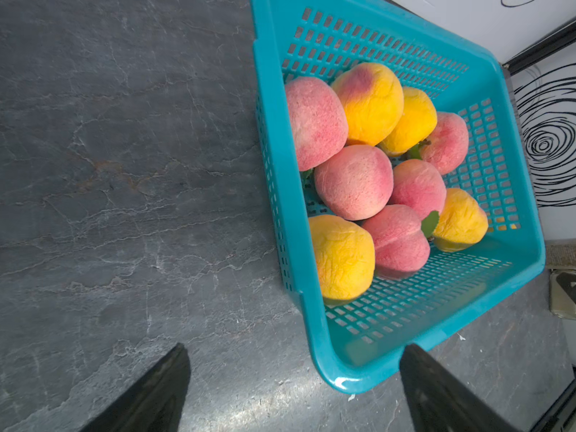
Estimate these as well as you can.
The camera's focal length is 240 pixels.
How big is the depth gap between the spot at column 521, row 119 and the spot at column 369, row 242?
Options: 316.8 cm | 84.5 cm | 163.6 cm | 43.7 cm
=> 43.7 cm
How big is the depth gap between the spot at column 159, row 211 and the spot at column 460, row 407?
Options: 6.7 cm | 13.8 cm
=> 13.8 cm
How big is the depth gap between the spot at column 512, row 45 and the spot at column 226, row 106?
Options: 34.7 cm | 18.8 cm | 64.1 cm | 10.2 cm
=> 34.7 cm
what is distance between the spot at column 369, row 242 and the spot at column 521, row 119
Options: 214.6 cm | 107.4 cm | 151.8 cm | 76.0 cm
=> 76.0 cm
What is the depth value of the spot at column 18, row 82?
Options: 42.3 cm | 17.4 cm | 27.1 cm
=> 17.4 cm
